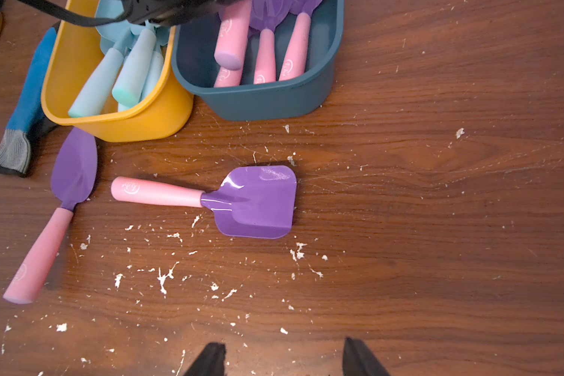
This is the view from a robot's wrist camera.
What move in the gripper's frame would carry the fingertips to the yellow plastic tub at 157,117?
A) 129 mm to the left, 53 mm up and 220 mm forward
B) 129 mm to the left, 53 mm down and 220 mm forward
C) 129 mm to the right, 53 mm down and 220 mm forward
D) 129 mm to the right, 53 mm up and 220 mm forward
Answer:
A
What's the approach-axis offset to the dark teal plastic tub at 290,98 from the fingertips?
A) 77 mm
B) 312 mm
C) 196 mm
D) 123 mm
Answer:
C
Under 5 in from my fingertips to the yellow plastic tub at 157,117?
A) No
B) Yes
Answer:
A
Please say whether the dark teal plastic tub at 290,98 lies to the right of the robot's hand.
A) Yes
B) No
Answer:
A
